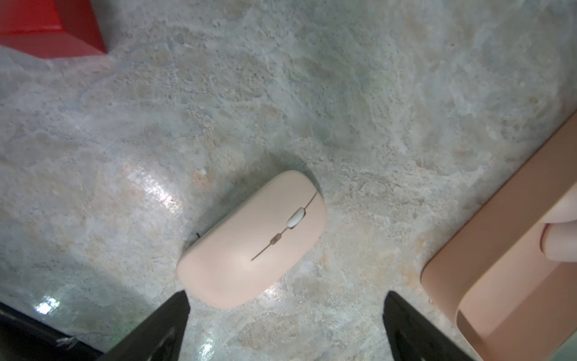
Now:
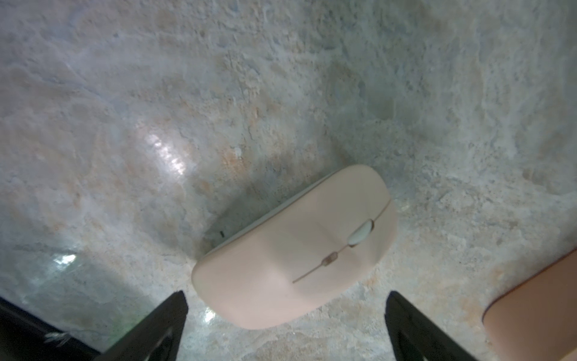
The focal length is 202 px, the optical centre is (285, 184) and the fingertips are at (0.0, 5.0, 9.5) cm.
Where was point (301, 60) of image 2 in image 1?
[240, 106]
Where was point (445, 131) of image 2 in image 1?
[351, 140]
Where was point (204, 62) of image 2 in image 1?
[173, 114]
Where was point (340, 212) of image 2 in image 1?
[279, 204]
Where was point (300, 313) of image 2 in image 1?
[264, 289]
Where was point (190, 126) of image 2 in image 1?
[167, 158]
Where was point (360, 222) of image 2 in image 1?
[294, 210]
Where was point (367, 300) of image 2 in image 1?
[323, 276]
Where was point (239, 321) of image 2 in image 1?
[217, 301]
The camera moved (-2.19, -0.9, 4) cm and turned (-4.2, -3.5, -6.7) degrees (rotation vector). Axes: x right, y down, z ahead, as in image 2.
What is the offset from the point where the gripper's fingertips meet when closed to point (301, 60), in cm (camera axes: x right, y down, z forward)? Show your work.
Match in image 1: (240, 106)
Lens distortion: small
Corrected for the turn = (240, 106) rotated by (4.2, 3.5, 6.7) degrees = (262, 85)
Shift in x = 262 - 301 = -39 px
Pixels from centre = 262 - 285 = -23 px
Depth = (focal length * move right - pixels from centre * move ahead) / shift = (202 * (-2.19) - (-23) * 4) / (-39) = (-442.38 - (-92)) / (-39) = -350.38 / (-39) = 9.0 cm
Right of the camera ≈ 0.7 cm
Down from the camera ≈ -5.1 cm
Offset = (right, down, depth) - fingertips = (0.7, -5.1, 9.0) - (0.0, 5.0, 9.5) = (0.7, -10.1, -0.5) cm
If I closed now, would that point be between the fingertips? no
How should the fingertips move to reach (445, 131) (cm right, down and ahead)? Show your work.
Match in image 1: (351, 140)
Lens distortion: small
Corrected for the turn = (351, 140) rotated by (4.2, 3.5, 6.7) degrees = (372, 132)
Shift in x = 372 - 445 = -73 px
Pixels from centre = 372 - 285 = 87 px
Depth = (focal length * move right - pixels from centre * move ahead) / shift = (202 * (-2.19) - 87 * 4) / (-73) = (-442.38 - 348) / (-73) = -790.38 / (-73) = 10.8 cm
Right of the camera = (x - centre x) * depth / focal length = (445 - 285) * 10.8 / 202 = 8.6 cm
Down from the camera = (y - centre y) * depth / focal length = (131 - 184) * 10.8 / 202 = -2.8 cm
Offset = (right, down, depth) - fingertips = (8.6, -2.8, 10.8) - (0.0, 5.0, 9.5) = (8.6, -7.8, 1.3) cm
If I closed now, would that point be between the fingertips? no
